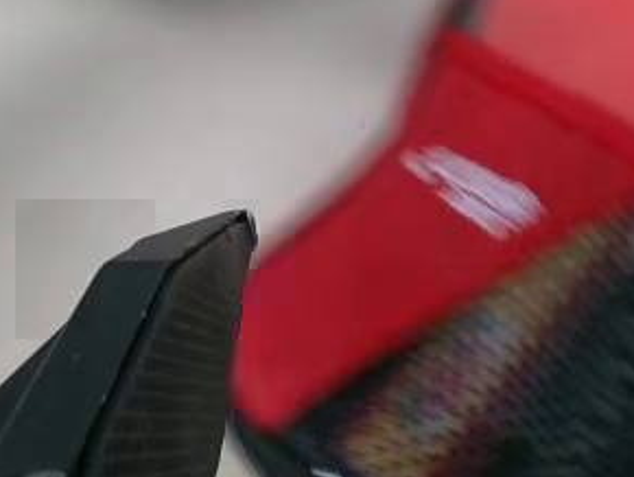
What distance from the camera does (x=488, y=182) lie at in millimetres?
208

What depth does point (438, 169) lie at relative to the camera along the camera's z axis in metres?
0.214

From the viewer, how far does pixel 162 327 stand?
76 mm

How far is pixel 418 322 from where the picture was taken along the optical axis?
0.658 feet

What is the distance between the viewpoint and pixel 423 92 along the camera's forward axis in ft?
0.741

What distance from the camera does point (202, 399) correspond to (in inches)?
3.42

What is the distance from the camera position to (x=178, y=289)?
0.079m

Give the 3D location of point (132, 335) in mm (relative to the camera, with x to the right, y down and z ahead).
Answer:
(-15, 8, 73)

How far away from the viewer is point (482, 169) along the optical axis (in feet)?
0.689

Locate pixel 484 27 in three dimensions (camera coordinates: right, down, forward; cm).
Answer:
(4.5, -5.7, 22.8)

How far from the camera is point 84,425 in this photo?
0.066 m

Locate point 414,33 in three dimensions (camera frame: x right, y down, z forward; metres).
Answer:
(0.028, -0.060, 0.248)
